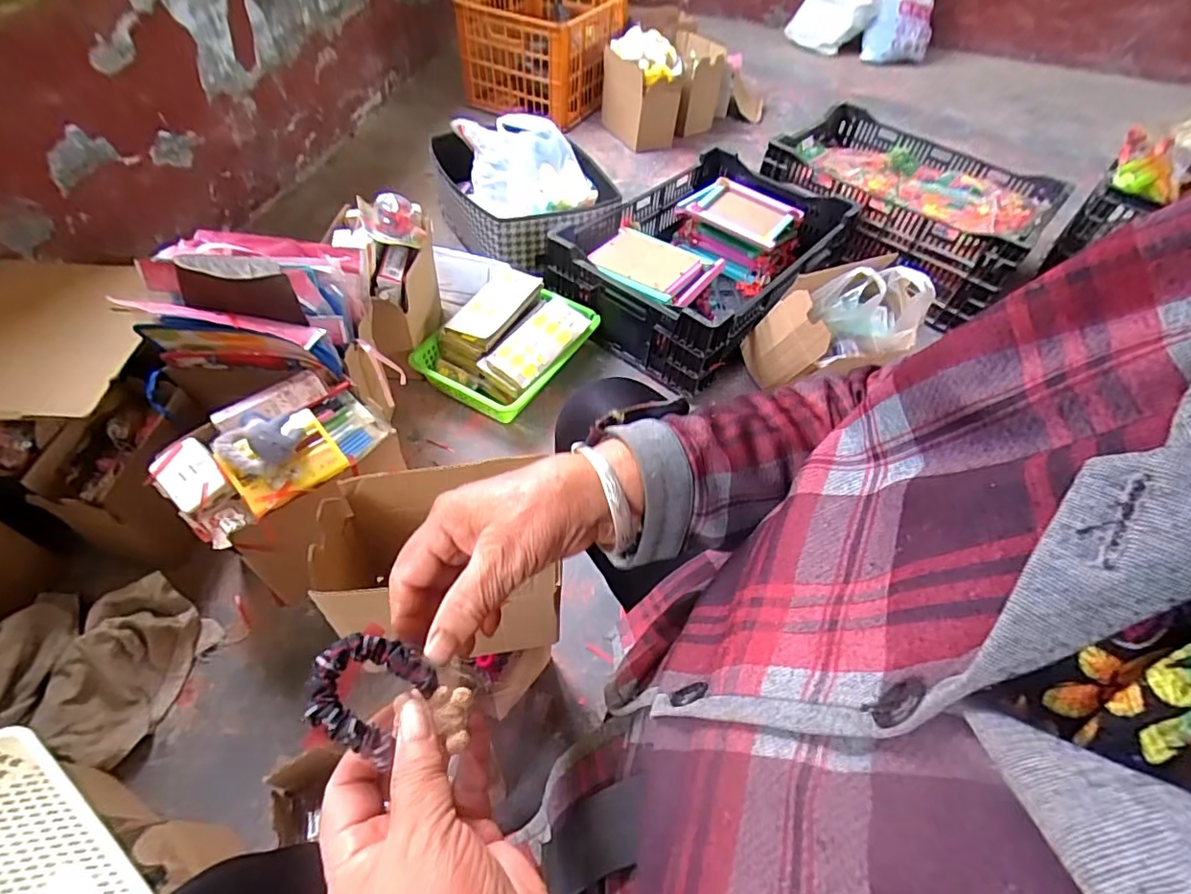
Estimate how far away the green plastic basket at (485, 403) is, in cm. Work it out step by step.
Edges: (551, 291), (452, 398)
Actual span ≈ 28.4 cm
Apparent span = √((551 − 452)² + (398 − 291)²) = 146 px
Focal length ≈ 550 px
Distance = focal length × actual span ÷ apparent span = 550 × 28.4 ÷ 146 = 107.0 cm
